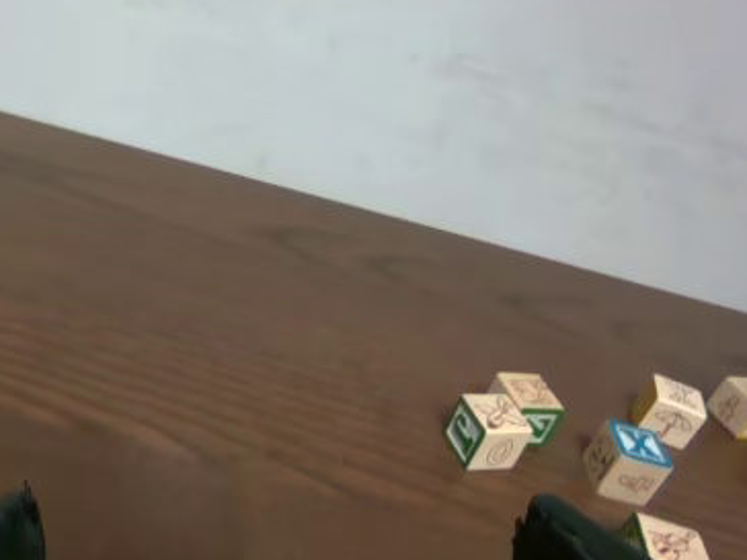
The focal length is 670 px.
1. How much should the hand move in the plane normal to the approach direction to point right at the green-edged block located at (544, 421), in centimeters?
The gripper should go 14.6 cm right and 15.5 cm down.
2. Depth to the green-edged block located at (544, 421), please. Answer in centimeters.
Maybe 36.9 cm.
